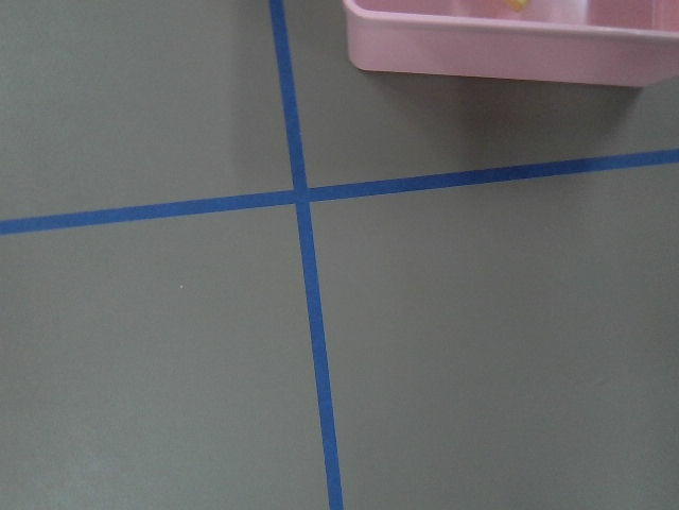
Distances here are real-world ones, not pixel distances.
dist the spot at pixel x=309, y=239 to the spot at pixel x=282, y=158? A rough figure will do.
=> Around 6 cm
What is the depth value of the spot at pixel x=353, y=364? A rough figure will do.
=> Around 35 cm
depth from camera for the spot at pixel x=282, y=158
A rough figure will do.
=> Around 34 cm
